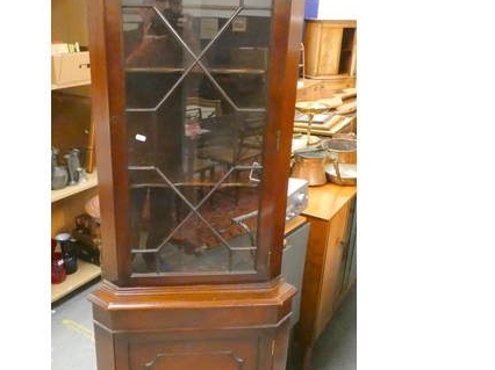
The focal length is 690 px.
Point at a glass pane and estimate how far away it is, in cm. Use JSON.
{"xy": [194, 118], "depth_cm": 227.1}
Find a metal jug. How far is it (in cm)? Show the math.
Location: (310, 165)
Opposite edges: (306, 150), (317, 185)
Size in pixels = √((317 - 306)² + (185 - 150)²) = 37 px
Real size ≈ 17.2 cm
Depth = focal length · real size / size in pixels = 690 · 17.2 / 37 = 320.8 cm
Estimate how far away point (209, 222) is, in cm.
234.8
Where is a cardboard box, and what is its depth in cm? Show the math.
Location: (70, 69)
Opposite edges: (51, 73), (88, 64)
Size in pixels = √((88 - 51)² + (73 - 64)²) = 38 px
Real size ≈ 18.4 cm
Depth = focal length · real size / size in pixels = 690 · 18.4 / 38 = 334.1 cm
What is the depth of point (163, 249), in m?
2.371
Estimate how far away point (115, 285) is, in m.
2.377
